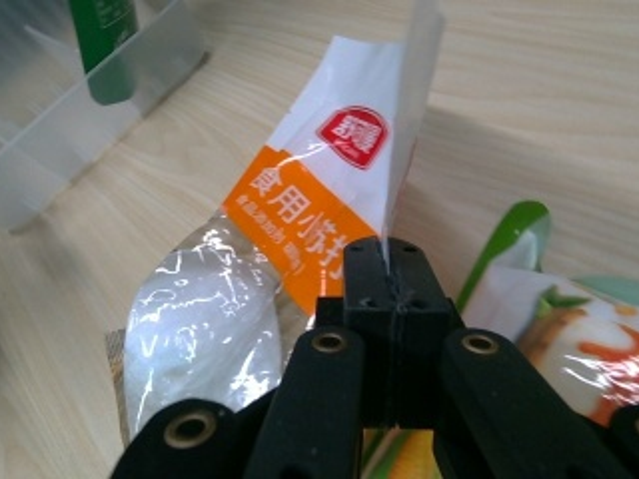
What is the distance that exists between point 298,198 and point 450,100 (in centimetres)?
11.4

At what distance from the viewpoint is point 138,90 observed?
332mm

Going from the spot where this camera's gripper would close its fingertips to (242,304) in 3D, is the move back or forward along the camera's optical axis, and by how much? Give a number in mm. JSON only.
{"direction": "forward", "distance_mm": 48}

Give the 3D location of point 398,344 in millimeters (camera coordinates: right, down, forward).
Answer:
(14, 18, 76)

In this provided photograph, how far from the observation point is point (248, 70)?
328 mm

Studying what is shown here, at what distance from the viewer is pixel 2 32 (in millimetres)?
367

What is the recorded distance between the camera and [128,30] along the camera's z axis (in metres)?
0.32

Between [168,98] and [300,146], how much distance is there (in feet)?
0.69

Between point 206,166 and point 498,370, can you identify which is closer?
point 498,370

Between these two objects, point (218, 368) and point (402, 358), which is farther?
point (218, 368)

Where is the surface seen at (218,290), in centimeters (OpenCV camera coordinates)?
(-3.8, 1.9, 16.6)

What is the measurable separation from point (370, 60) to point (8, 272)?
0.937ft

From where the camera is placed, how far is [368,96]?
17.8 centimetres

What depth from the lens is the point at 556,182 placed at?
0.18 metres

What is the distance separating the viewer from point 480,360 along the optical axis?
65 mm

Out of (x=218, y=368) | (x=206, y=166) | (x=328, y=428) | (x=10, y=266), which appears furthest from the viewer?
(x=10, y=266)

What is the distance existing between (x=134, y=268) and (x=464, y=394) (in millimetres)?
237

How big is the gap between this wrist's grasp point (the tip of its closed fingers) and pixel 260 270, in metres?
0.07

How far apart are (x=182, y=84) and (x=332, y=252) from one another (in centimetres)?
26.7

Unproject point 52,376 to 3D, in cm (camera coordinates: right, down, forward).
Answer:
(-14.4, 7.4, 23.8)

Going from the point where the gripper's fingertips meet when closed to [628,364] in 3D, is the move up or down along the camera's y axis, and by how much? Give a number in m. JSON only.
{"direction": "down", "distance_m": 0.021}

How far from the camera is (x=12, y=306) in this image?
285 mm

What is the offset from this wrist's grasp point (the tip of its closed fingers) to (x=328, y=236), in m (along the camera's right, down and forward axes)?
(-0.009, -0.008, 0.047)

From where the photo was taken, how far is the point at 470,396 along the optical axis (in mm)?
58

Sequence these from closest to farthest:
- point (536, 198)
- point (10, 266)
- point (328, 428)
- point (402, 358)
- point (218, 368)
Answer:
1. point (328, 428)
2. point (402, 358)
3. point (218, 368)
4. point (536, 198)
5. point (10, 266)

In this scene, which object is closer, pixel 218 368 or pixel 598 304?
pixel 598 304

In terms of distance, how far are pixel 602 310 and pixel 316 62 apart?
252 millimetres
